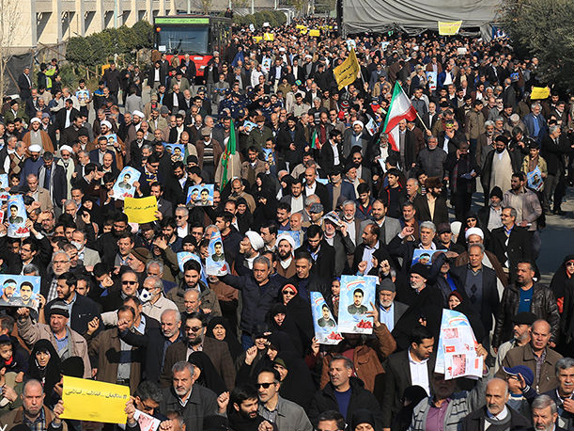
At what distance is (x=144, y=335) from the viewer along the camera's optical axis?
917 cm

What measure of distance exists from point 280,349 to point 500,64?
87.6ft

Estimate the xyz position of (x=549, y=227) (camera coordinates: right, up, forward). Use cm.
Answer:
(387, -17, 1889)

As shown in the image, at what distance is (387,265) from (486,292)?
90 centimetres

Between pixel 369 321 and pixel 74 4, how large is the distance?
52132 mm

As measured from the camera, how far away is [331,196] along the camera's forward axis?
15.1 meters

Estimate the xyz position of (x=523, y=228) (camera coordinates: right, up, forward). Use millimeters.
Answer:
(2343, -124, 12640)

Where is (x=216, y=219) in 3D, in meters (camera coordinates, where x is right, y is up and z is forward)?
(-0.71, -0.04, 12.79)

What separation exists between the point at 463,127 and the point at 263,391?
45.1 ft

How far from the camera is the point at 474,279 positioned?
1103 centimetres

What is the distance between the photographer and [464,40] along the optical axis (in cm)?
5280

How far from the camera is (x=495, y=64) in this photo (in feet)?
118

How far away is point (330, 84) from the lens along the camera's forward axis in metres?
29.8

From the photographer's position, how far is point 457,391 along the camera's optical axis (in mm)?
8222

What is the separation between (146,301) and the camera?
9.86 meters

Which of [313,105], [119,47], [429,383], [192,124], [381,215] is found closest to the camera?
[429,383]

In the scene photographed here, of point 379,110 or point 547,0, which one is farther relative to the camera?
point 547,0

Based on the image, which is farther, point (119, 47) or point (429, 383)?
point (119, 47)

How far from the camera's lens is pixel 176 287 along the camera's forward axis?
10.8 m

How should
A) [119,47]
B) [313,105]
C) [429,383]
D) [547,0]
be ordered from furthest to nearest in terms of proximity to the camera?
[119,47]
[547,0]
[313,105]
[429,383]

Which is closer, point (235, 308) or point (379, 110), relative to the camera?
point (235, 308)

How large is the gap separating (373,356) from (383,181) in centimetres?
744

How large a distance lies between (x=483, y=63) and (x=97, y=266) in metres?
26.2
